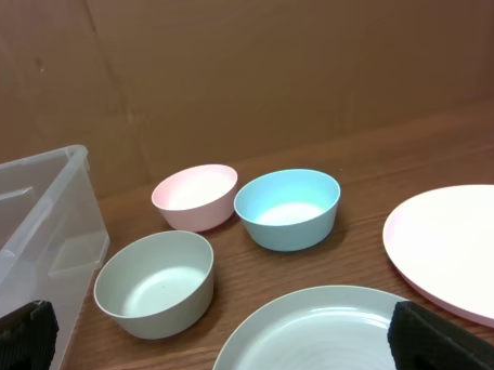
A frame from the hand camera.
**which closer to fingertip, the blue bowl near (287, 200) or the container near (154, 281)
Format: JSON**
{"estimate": "container"}

